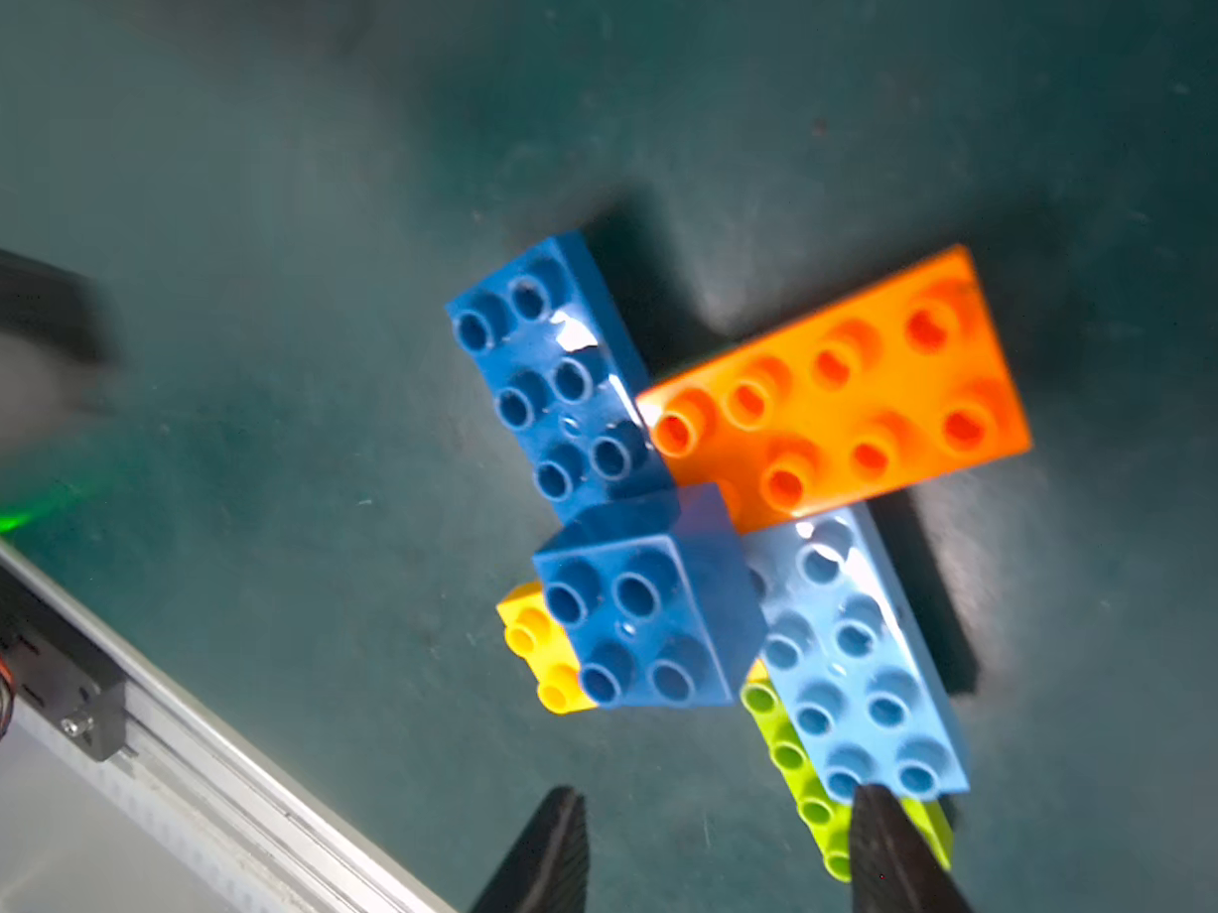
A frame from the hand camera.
Along its longest axis, the orange brick at <867, 400> measures 6.2 centimetres.
The longest measurement of the light blue brick at <854, 673> is around 6.2 centimetres.
The physical width of the light blue brick at <854, 673> comes out to 3.3 centimetres.
By my estimate, the orange brick at <867, 400> is 11.5 centimetres from the camera.
The orange brick at <867, 400> measures 3.2 centimetres across.
